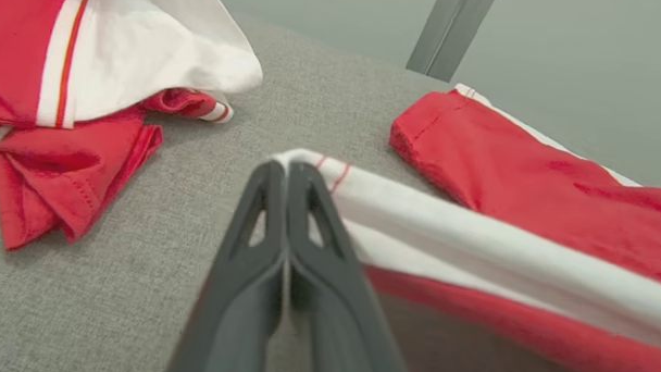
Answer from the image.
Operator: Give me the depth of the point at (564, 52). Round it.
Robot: 79 cm.
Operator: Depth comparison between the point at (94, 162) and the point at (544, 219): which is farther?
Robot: The point at (544, 219).
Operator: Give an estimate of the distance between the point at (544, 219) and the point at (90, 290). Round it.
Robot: 25 cm.
